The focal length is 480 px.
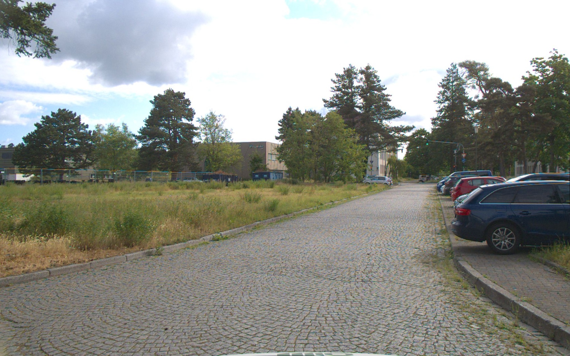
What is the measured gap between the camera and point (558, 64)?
6979 centimetres

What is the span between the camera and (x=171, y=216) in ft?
47.1

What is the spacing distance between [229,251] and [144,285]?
11.6 feet

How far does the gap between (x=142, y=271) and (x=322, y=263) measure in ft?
10.2

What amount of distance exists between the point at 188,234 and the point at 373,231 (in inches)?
202

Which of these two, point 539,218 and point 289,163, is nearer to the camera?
point 539,218

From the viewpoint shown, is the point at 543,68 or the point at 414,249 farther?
the point at 543,68

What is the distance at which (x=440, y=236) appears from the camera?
43.0ft

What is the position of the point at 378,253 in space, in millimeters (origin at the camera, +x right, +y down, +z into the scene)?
(1824, 1535, 9887)

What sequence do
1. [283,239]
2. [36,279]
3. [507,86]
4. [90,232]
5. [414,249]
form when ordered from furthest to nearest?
[507,86]
[283,239]
[414,249]
[90,232]
[36,279]

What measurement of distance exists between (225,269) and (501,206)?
5826 millimetres

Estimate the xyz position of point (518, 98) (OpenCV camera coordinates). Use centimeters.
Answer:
(2944, -947, 6174)

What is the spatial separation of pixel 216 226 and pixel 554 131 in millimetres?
69285

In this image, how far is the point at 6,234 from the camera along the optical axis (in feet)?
36.3

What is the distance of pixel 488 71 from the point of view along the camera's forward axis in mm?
78331

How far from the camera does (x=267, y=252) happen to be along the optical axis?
9.99 m

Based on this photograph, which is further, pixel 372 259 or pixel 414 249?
pixel 414 249

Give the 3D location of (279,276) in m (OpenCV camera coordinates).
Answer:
(-0.16, 1.51, 7.48)

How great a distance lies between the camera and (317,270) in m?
8.00

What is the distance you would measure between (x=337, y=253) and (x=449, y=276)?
260 cm

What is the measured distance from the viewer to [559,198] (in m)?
9.55

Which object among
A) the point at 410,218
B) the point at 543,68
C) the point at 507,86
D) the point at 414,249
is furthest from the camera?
the point at 543,68

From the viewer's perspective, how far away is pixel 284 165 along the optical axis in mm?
70693
